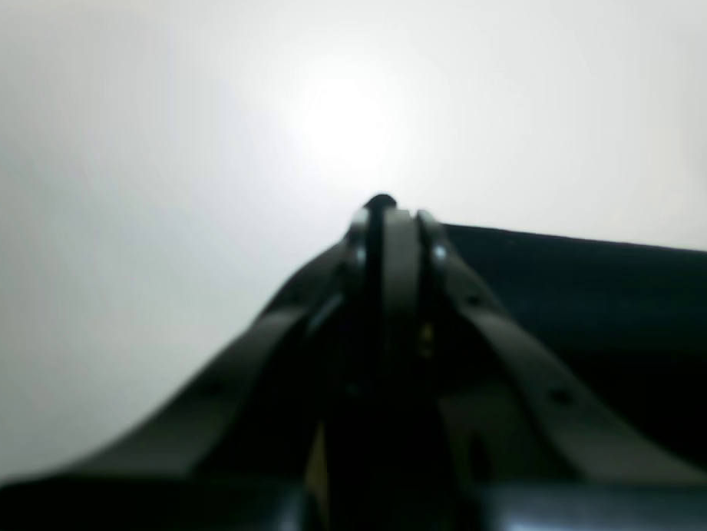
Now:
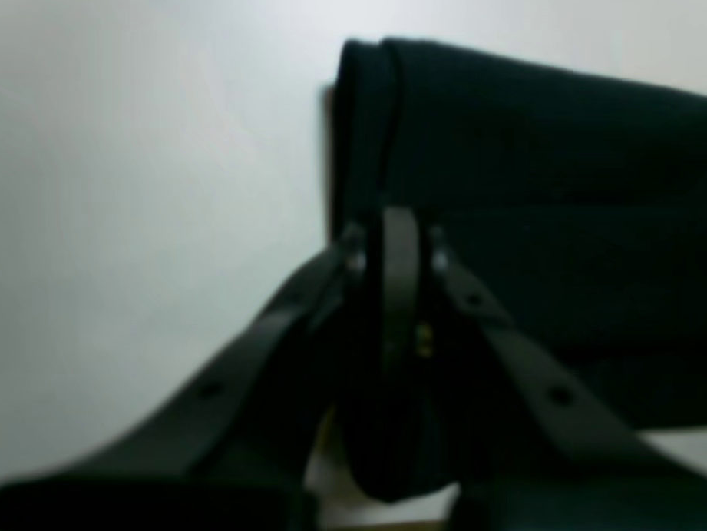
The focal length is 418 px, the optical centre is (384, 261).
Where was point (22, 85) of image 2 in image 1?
[140, 386]
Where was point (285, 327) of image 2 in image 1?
on the gripper
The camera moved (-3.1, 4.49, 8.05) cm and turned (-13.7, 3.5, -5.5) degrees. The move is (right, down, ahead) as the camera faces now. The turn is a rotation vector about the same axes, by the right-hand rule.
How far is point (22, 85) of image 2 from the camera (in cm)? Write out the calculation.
Same point in image 1: (140, 386)
Lens distortion: small
With the camera's turn undone = (140, 386) rotated by (13.7, -3.5, 5.5) degrees = (108, 260)
Shift in y = 260 - 85 = 175 px
Pixels from centre = 260 - 261 = -1 px
Depth = (focal length * move down - pixels from centre * move ahead) / shift = (418 * 4.49 - (-1) * 8.05) / 175 = (1876.82 - (-8.05)) / 175 = 1884.87 / 175 = 10.8 cm
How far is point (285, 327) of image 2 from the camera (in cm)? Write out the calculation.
Same point in image 1: it moves with the camera, so can't triangulate
Estimated depth: about 7.9 cm
